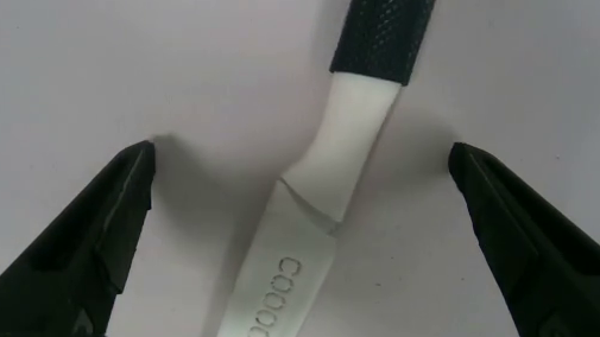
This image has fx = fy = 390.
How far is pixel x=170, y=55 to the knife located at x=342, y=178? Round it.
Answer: It's about 8 cm.
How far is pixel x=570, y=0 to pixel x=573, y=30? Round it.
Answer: It's about 1 cm.
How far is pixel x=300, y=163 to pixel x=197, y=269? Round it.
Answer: It's about 6 cm.
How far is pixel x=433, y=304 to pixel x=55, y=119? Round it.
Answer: It's about 16 cm.
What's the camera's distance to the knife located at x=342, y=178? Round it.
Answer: About 14 cm.
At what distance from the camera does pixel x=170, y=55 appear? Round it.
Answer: Somewhere near 13 cm.
